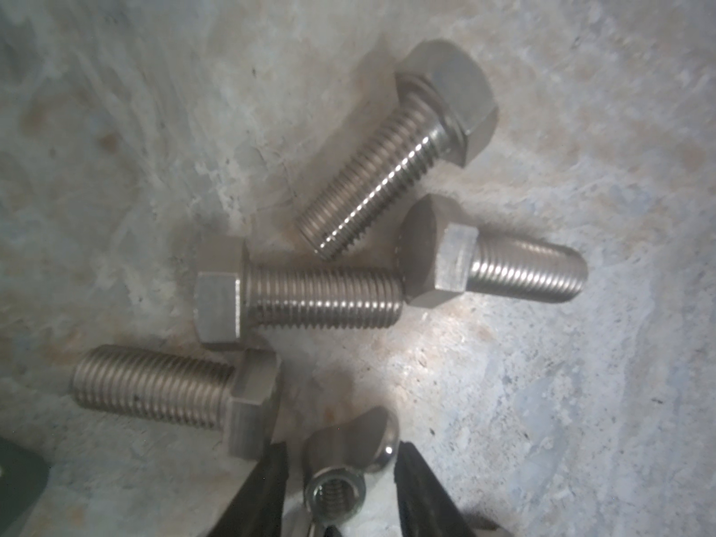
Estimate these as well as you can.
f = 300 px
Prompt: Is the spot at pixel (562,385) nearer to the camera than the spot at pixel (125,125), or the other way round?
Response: the spot at pixel (125,125)

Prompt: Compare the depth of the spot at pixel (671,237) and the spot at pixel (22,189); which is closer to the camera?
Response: the spot at pixel (22,189)

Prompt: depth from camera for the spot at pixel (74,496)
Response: about 8 cm

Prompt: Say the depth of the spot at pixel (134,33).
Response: about 7 cm

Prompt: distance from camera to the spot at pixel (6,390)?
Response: about 8 cm

